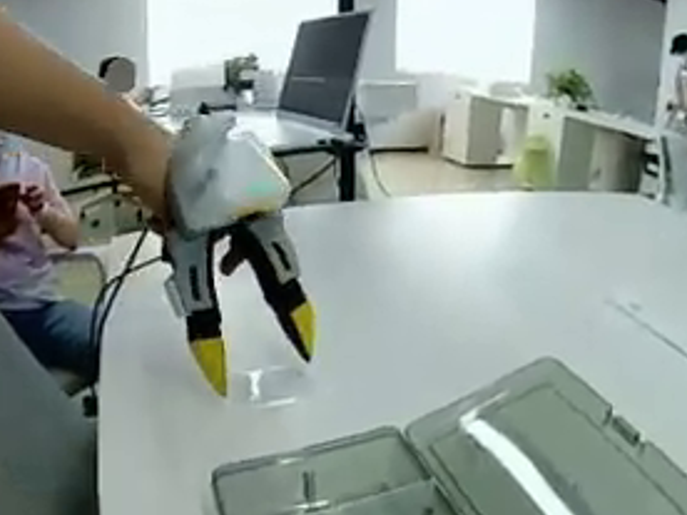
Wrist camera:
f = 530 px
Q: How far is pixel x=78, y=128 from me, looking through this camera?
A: The camera is 0.356 m from pixel x=78, y=128.
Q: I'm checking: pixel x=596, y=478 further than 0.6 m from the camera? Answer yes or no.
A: no
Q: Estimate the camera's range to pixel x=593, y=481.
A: Pixel x=593, y=481 sits about 0.249 m away.
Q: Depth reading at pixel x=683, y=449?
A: Close to 0.344 m.
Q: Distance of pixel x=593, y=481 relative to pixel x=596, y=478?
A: That's roughly 0.003 m.
